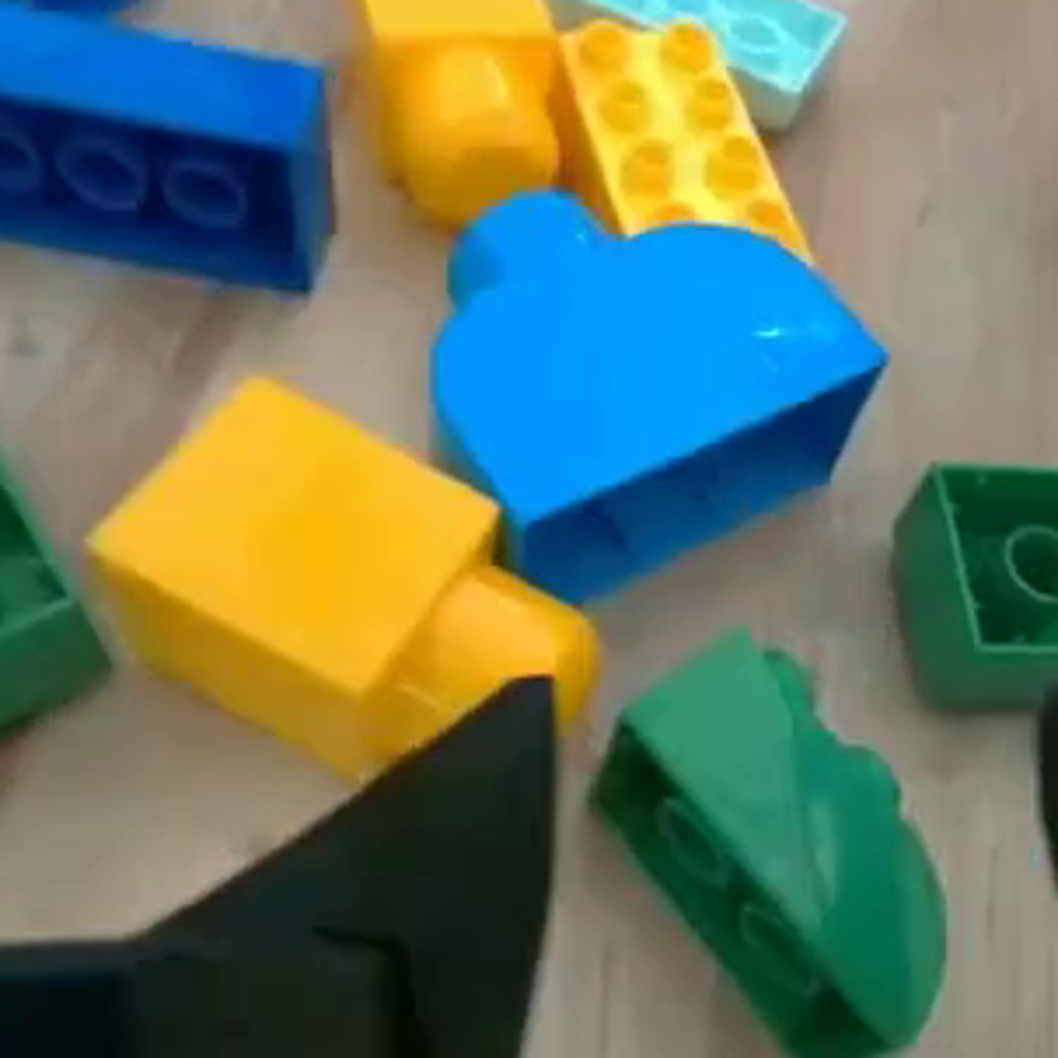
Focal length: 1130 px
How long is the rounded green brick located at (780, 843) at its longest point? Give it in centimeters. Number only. 4.8
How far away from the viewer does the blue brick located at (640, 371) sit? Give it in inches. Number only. 6.1
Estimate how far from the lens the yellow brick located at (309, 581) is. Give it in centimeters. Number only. 13.1
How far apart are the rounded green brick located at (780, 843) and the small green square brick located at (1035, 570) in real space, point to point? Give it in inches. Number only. 2.6
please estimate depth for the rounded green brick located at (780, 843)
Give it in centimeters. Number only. 12.5
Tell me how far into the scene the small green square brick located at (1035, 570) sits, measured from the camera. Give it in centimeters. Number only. 16.7
